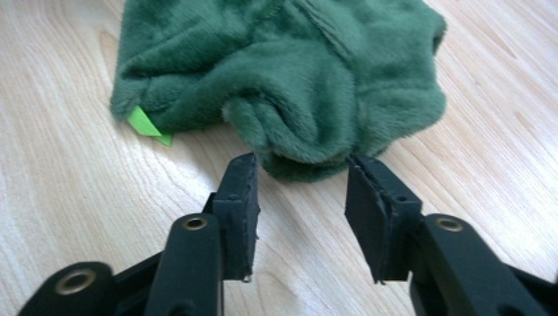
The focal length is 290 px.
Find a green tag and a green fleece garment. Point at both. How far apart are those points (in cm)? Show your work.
Green tag: pixel (138, 120), depth ≈ 13.3 cm
Green fleece garment: pixel (308, 70), depth ≈ 11.3 cm
Gap across the image ≈ 7.9 cm
Depth gap = 13.3 − 11.3 = 2.0 cm
Total distance = √(gap across the image² + depth gap²) = √(7.9² + 2.0²) = 8.1 cm
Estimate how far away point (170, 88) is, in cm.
12.9
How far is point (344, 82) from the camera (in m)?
0.116
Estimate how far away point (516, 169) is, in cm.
19.1
